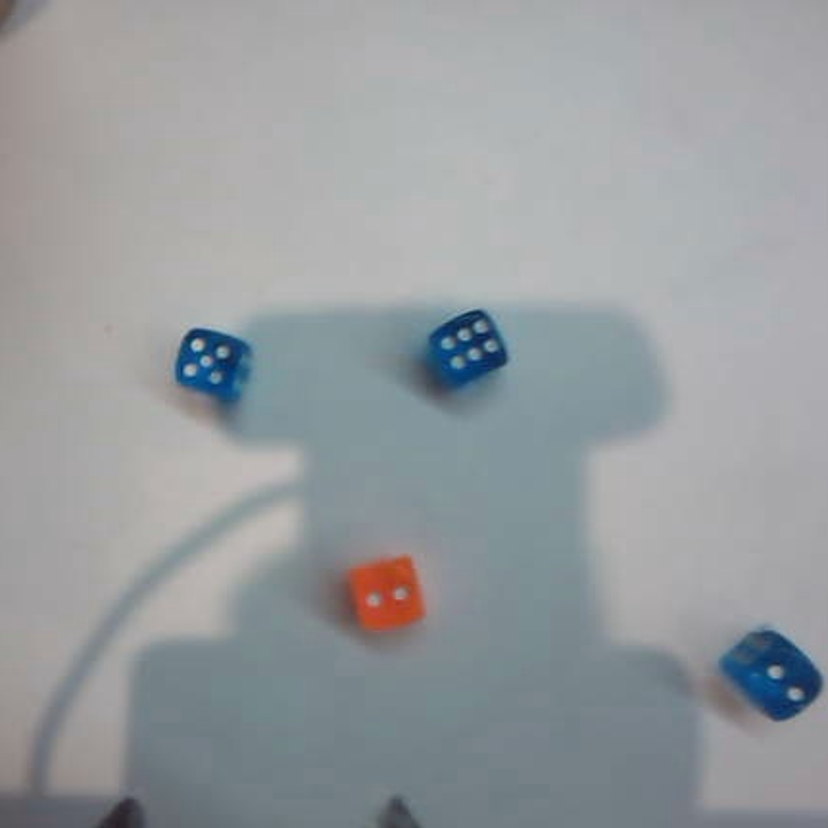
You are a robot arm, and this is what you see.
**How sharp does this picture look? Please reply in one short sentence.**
The picture is rather soft and slightly blurry, with low detail overall.

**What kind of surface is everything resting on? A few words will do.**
A plain, whitish flat surface

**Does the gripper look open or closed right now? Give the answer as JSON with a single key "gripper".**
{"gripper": "open"}

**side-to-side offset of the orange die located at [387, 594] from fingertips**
right: 0.015 m

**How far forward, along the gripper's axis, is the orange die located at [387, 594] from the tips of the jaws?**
0.060 m

